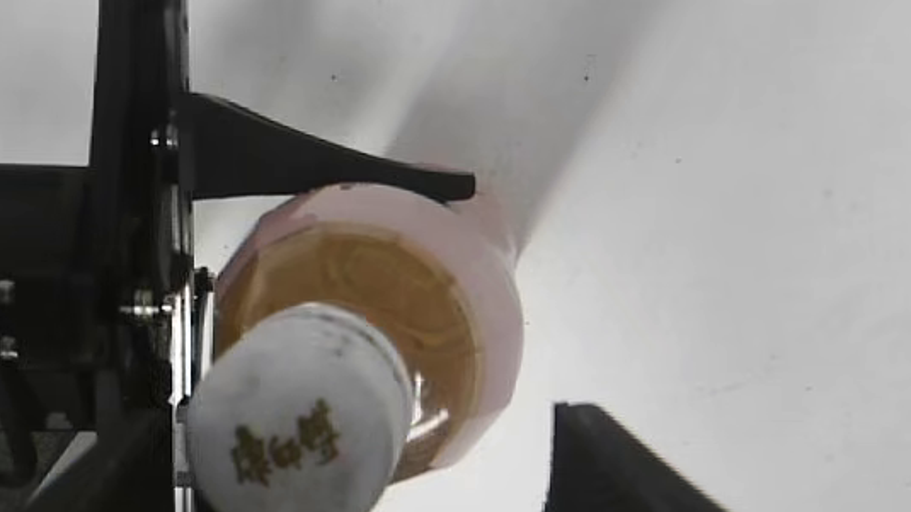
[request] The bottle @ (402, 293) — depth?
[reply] 14.6 cm
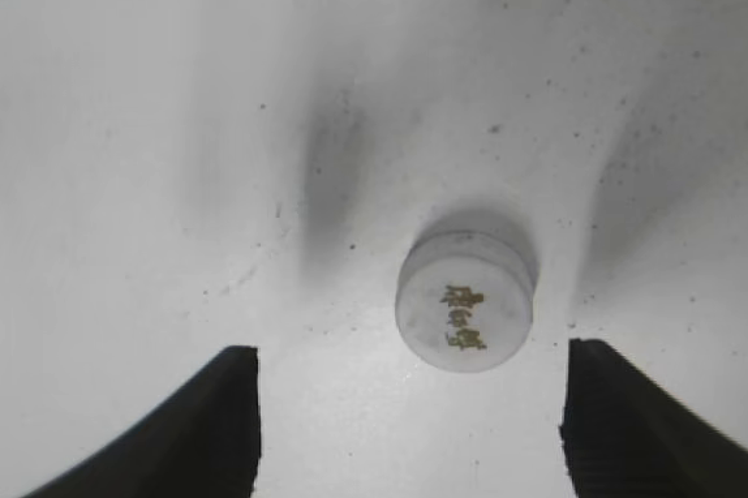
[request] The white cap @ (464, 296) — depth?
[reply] 12.9 cm
